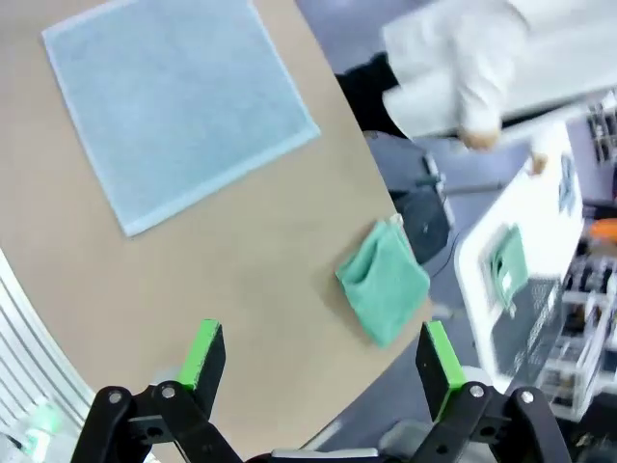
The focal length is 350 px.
- Between the spot at (89, 279) and the spot at (565, 383), how much farther out is the latter?
a: 697.5 cm b: 404.5 cm c: 234.5 cm d: 136.0 cm
- c
- Between the spot at (322, 105) and the spot at (465, 222), how much farther out is the latter?
a: 163.3 cm b: 289.4 cm
- a
- Between the spot at (169, 313) and the spot at (409, 82), how much farther out is the latter?
a: 34.0 cm b: 64.5 cm
- a
- Compute the depth of the spot at (186, 227) in camera coordinates.
a: 45.5 cm b: 30.0 cm c: 19.8 cm
- a
- How far apart, point to point, are the spot at (465, 222) and the spot at (409, 82)?
a: 92.7 cm b: 166.1 cm c: 297.5 cm
- b
- Please give distance of the spot at (169, 313) from the spot at (186, 227).
a: 6.5 cm b: 12.1 cm c: 22.6 cm
- b
